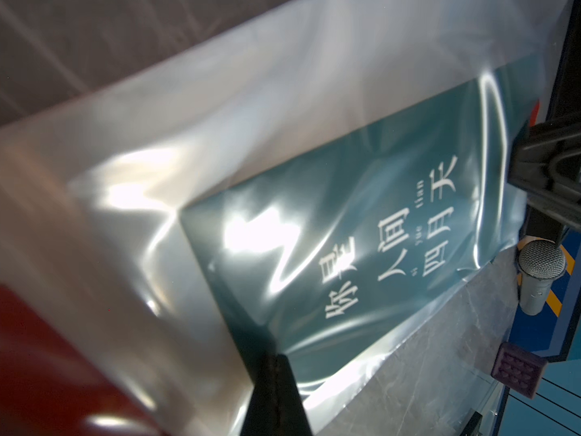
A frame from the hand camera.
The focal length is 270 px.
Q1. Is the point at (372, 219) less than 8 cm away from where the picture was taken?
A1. no

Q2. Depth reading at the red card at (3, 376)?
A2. about 5.3 cm

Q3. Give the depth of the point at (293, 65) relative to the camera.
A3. about 6.6 cm

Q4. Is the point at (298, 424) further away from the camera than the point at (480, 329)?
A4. no

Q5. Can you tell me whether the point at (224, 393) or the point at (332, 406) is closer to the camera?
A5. the point at (224, 393)

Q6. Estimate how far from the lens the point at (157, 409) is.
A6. about 7.8 cm

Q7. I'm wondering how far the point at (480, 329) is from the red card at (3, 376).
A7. about 43.3 cm

